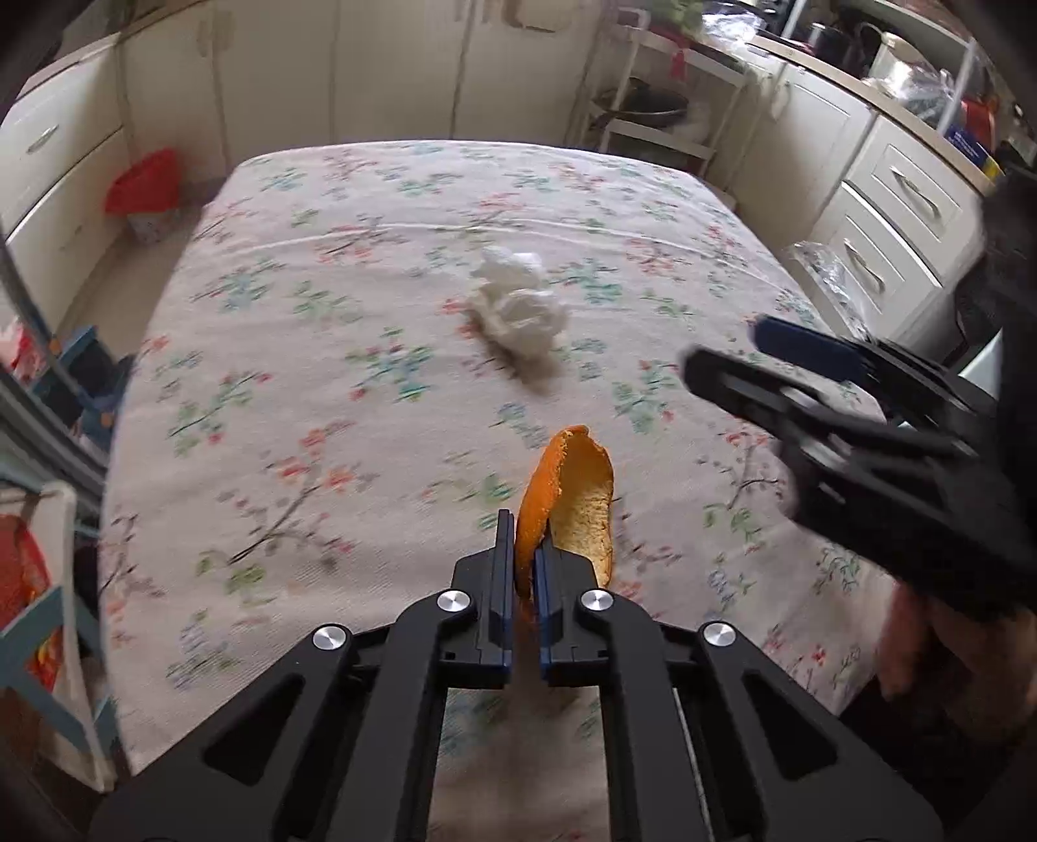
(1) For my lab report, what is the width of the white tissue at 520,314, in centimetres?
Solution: 3.5
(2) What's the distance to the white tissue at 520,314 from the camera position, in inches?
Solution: 6.9
